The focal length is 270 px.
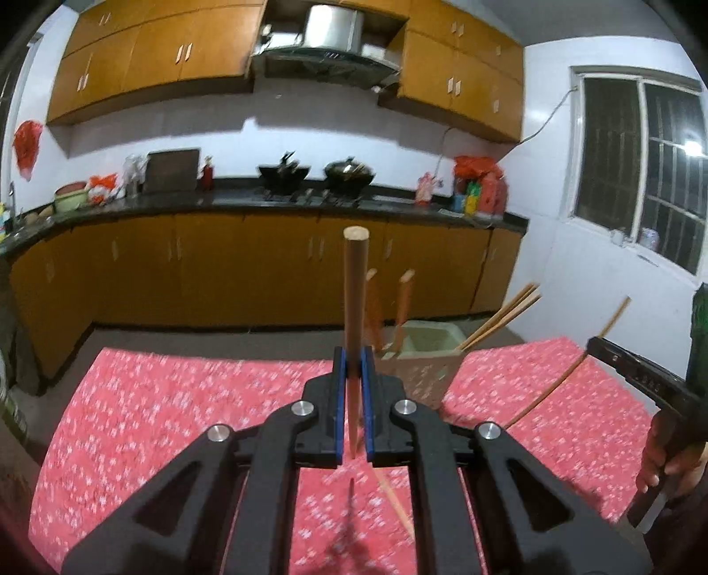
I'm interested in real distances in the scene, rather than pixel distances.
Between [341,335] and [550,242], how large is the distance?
1.556 meters

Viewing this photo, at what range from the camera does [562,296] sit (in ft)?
4.665

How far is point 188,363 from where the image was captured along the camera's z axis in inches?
15.42

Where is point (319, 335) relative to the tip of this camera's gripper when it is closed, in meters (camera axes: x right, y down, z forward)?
(-0.195, 0.240, 1.444)

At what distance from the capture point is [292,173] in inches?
52.57

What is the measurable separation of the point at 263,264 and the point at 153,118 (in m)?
1.376

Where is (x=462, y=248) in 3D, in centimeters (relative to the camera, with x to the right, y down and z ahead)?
(69.7, -25.4, 162.1)

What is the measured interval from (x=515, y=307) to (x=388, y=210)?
1211 mm

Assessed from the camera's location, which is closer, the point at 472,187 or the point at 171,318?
the point at 171,318

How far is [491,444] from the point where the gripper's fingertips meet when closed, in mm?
83

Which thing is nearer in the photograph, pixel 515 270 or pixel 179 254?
pixel 179 254

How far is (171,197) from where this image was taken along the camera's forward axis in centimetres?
124.7

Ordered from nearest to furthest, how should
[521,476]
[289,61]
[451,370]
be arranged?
[521,476] → [451,370] → [289,61]

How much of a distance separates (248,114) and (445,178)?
5.064 ft

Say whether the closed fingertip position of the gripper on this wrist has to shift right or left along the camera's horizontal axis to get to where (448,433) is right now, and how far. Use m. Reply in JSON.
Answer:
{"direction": "right", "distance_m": 0.026}

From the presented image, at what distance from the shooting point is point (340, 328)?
1661mm

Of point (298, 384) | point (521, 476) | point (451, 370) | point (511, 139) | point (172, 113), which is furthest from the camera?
point (511, 139)

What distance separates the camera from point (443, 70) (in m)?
1.256

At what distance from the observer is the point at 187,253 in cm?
117.8

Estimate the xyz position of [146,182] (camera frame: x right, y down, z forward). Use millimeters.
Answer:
(-1367, -704, 1315)

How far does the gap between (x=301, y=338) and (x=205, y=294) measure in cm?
59.1

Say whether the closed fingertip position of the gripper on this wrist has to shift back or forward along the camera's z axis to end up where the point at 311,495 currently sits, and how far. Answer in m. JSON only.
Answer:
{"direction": "forward", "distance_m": 0.111}

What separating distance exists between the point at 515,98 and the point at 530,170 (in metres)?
0.602

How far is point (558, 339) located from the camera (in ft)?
2.089

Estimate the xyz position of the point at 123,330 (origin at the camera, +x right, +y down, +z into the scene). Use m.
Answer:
(-1.422, 0.258, 1.226)

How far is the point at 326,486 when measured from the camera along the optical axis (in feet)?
0.840

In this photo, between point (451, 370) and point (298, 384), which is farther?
point (298, 384)
